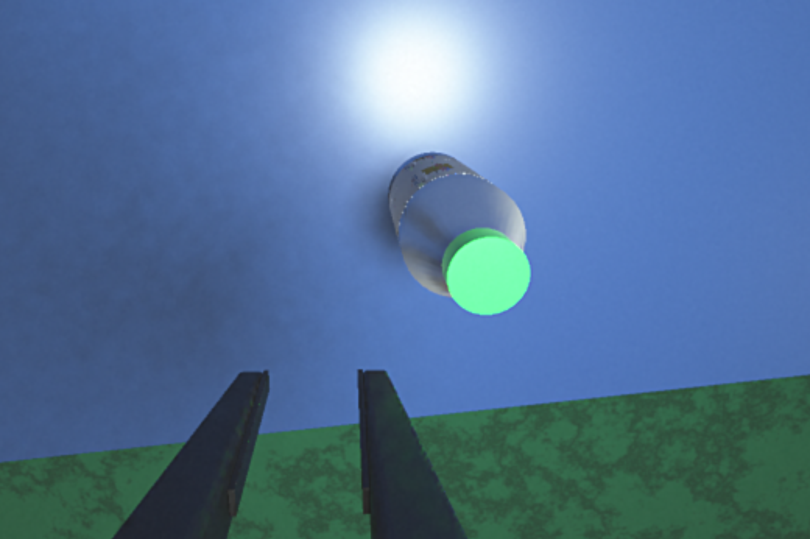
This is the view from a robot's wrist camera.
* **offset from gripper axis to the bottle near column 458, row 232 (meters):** right 0.054 and up 0.022
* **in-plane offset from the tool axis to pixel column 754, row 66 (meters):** right 0.260 and up 0.093
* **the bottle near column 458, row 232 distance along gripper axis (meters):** 0.070
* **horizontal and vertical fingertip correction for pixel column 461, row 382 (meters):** right 0.093 and down 0.128
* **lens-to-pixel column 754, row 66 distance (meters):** 0.305
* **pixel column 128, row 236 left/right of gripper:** left
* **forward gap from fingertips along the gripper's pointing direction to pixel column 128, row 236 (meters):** 0.208
